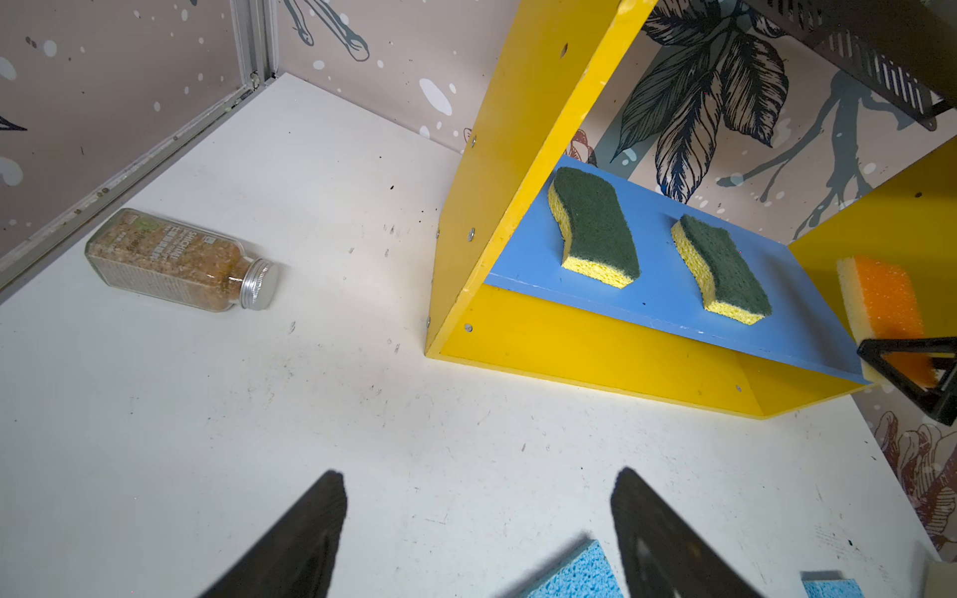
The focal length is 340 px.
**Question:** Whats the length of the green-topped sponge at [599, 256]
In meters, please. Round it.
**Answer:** 0.11 m

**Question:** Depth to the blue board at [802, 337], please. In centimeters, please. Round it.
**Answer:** 37 cm

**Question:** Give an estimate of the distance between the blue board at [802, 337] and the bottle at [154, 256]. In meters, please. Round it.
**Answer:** 0.62 m

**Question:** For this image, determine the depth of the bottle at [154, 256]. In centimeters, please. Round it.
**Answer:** 26 cm

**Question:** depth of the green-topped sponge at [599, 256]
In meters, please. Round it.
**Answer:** 0.28 m

